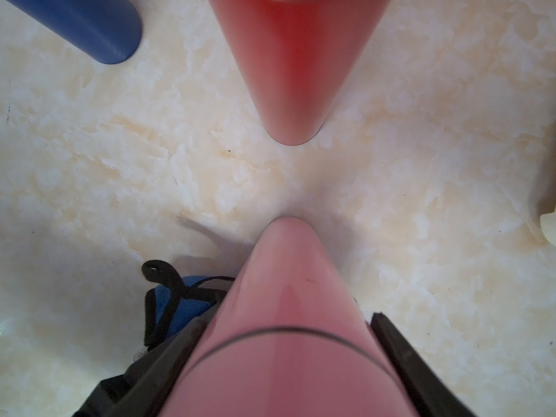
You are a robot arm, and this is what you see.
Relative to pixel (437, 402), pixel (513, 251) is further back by 6.6 inches.
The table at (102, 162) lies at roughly 10.2 inches from the camera.
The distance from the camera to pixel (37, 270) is 10.3 inches.
